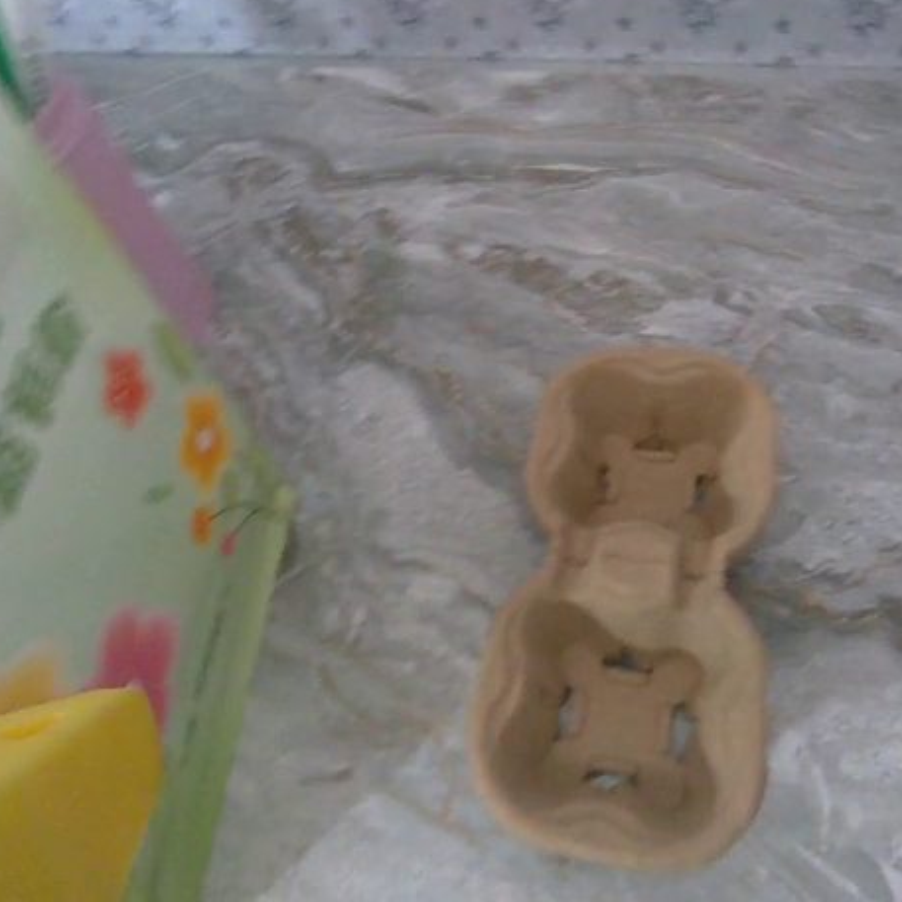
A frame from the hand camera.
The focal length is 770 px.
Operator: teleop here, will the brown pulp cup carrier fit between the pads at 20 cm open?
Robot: yes
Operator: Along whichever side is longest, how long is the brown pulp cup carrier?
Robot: 21.4 cm
